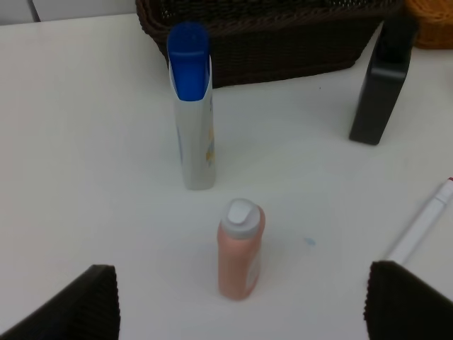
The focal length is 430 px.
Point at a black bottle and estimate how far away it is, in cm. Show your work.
Location: (381, 86)
Endpoints: (366, 70), (403, 81)
Size in pixels = √((403 - 366)² + (81 - 70)²) = 39 px
True size ≈ 3.6 cm
Distance from the camera = focal length × true size / size in pixels = 430 × 3.6 / 39 = 39.7 cm
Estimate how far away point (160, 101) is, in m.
0.519
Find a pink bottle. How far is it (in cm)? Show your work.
Location: (241, 249)
Endpoints: (217, 247), (260, 251)
Size in pixels = √((260 - 217)² + (251 - 247)²) = 43 px
True size ≈ 3.4 cm
Distance from the camera = focal length × true size / size in pixels = 430 × 3.4 / 43 = 34.0 cm
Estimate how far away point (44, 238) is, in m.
0.413
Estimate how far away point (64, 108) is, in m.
0.510
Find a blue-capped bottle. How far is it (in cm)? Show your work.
Location: (192, 106)
Endpoints: (174, 107), (212, 104)
Size in pixels = √((212 - 174)² + (107 - 104)²) = 38 px
True size ≈ 3.2 cm
Distance from the camera = focal length × true size / size in pixels = 430 × 3.2 / 38 = 36.2 cm
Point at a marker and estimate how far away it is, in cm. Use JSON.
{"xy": [422, 224], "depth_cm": 42.6}
